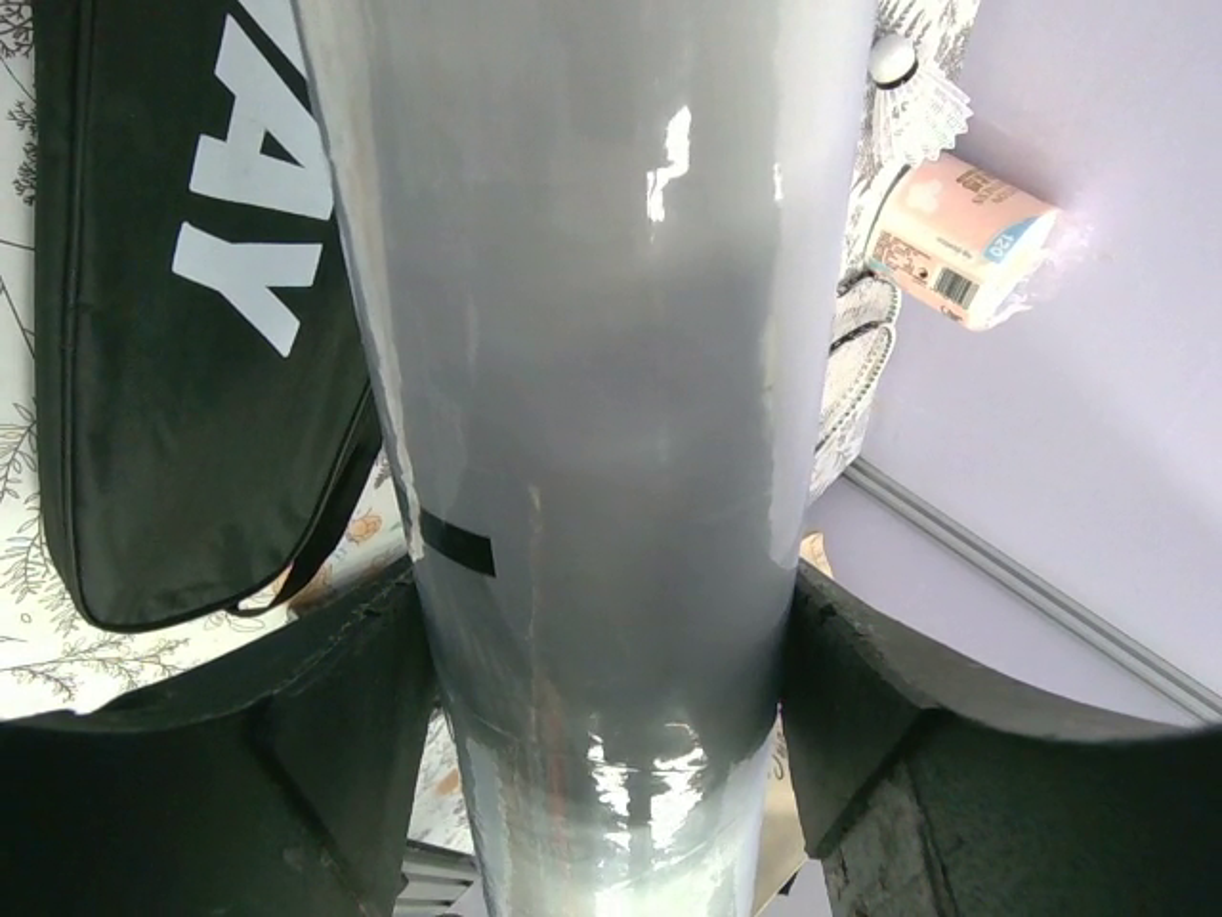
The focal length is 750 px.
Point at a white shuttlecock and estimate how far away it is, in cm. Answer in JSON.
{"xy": [923, 109], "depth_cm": 51.3}
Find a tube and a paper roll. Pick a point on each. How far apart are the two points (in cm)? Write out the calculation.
Tube: at (596, 191), depth ≈ 7.1 cm
Paper roll: at (957, 237), depth ≈ 56.8 cm
Gap in the image plane ≈ 30.4 cm
Depth gap = 56.8 − 7.1 = 49.7 cm
Distance = √(gap in the image plane² + depth gap²) = √(30.4² + 49.7²) = 58.3 cm
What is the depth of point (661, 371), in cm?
8.0
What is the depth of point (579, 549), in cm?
9.0
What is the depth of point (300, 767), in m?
0.078
